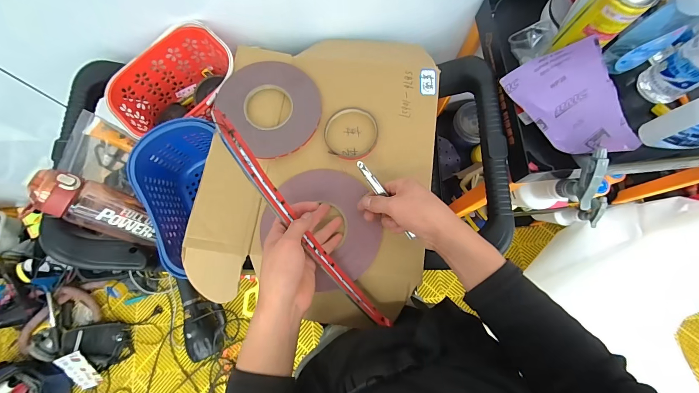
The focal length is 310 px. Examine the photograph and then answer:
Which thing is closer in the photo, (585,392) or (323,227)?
(585,392)

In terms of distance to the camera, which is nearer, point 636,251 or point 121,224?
point 121,224

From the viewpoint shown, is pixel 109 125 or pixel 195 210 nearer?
pixel 195 210

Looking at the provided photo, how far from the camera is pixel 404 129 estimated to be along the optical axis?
0.50 m

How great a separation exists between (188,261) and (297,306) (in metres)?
0.21

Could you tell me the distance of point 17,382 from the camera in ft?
3.80

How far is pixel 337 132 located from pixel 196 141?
0.26 m

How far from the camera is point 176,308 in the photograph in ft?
4.35

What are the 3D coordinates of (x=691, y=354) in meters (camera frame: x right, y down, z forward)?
(1.458, 0.677, 1.301)

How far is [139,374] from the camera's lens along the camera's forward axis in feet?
4.21

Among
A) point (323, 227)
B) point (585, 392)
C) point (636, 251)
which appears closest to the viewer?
point (585, 392)

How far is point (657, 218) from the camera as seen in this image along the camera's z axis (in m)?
0.87

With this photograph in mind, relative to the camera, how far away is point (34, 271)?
1.30 metres

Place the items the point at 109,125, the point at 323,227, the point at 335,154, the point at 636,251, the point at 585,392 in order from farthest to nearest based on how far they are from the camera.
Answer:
the point at 636,251 > the point at 109,125 > the point at 335,154 > the point at 323,227 > the point at 585,392

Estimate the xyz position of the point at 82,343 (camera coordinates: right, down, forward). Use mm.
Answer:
(-1023, 565, 1171)

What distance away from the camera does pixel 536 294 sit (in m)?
0.34

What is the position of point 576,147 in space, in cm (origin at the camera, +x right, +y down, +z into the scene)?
(36.5, -7.9, 49.1)

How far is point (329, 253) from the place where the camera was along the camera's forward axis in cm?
43.2

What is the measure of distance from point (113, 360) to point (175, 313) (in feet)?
0.93

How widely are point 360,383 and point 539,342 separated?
0.643 feet

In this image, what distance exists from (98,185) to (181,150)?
0.14 meters

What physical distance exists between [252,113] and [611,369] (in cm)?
55.7

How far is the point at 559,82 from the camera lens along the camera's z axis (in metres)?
0.50
